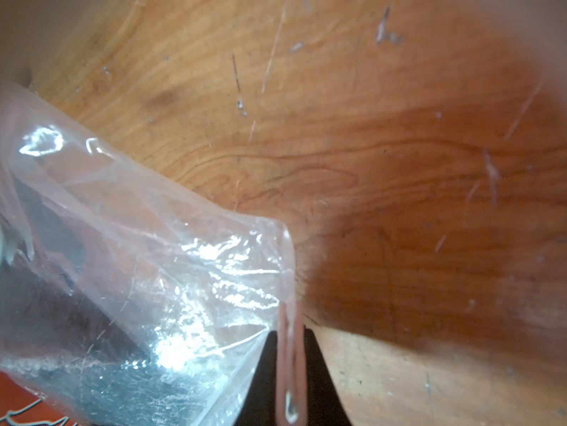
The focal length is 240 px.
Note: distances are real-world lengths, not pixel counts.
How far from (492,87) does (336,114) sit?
0.124 ft

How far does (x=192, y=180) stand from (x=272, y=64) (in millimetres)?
64

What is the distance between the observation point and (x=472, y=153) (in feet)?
0.192

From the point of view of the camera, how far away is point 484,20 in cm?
5.1

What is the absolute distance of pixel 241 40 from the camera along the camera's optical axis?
82mm

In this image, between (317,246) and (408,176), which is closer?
(408,176)

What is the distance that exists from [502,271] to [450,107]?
43mm

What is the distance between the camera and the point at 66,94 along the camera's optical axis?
0.155m

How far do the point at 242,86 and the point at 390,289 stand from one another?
0.086 metres

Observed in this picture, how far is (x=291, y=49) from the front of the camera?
74 millimetres

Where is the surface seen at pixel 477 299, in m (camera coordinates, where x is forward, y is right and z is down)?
(0.068, 0.057, 0.023)

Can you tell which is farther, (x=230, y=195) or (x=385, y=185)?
(x=230, y=195)

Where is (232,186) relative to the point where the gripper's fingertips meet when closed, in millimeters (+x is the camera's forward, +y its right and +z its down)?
(9, -26, -60)

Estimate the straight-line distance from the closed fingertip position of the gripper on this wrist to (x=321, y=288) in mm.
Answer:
24

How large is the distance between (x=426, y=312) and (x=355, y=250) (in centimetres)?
2.9

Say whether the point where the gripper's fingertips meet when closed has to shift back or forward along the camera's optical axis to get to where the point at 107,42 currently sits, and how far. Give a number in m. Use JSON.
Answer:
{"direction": "forward", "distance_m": 0.023}

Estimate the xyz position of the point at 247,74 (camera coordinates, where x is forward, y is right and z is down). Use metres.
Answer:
(0.085, -0.013, -0.046)

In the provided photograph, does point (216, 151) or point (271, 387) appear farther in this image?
point (216, 151)

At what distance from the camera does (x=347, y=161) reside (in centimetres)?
7.6

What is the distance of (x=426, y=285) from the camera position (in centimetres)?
7.4

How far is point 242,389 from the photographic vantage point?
0.151 meters

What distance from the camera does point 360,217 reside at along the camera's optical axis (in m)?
0.079

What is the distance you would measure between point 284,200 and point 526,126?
70mm

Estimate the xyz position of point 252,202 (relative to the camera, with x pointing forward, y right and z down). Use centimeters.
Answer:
(10.2, -1.3, -0.4)

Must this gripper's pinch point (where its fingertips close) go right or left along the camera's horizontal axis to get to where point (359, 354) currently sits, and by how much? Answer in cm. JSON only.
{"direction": "right", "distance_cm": 2.7}
